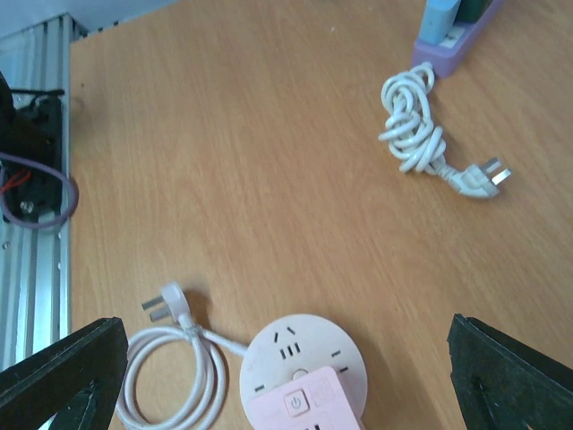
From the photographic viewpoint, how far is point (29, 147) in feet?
1.418

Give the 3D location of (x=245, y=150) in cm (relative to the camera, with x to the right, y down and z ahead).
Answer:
(-4.5, -7.4, 41.6)

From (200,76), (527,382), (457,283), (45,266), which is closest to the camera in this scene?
(527,382)

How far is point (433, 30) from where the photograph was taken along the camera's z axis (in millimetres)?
378

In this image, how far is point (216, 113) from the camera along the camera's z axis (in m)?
0.453

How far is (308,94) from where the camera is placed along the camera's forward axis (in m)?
0.436

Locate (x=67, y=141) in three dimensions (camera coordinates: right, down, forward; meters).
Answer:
(-0.298, -0.097, 0.481)

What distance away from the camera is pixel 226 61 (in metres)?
0.492

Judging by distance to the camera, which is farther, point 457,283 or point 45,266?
point 45,266

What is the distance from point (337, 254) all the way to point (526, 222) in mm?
175

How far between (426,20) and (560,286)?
290 mm

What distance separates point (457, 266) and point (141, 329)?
30.4 cm

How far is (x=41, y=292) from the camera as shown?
0.385 metres

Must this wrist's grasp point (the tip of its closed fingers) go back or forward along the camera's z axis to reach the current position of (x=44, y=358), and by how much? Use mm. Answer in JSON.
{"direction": "back", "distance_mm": 27}

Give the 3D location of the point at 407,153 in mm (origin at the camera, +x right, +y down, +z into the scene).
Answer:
(119, -57, 338)

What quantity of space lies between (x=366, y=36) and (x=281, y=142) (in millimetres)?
194

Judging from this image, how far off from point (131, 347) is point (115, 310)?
0.157 feet

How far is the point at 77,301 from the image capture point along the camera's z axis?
37.2 cm

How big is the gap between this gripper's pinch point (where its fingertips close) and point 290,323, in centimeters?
20.5

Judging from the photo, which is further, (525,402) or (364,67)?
(364,67)

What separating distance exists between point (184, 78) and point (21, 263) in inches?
12.27

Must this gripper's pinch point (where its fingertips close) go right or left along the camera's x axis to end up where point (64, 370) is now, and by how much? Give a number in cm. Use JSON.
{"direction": "left", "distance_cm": 4.5}

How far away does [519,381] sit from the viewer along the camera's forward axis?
66 mm

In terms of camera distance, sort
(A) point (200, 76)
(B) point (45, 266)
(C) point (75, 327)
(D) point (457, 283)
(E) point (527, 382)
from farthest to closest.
(A) point (200, 76) > (B) point (45, 266) > (C) point (75, 327) > (D) point (457, 283) > (E) point (527, 382)

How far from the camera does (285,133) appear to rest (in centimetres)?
41.6

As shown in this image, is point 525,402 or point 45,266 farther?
point 45,266

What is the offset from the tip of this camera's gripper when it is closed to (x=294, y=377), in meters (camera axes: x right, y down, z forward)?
(0.007, 0.094, 0.177)
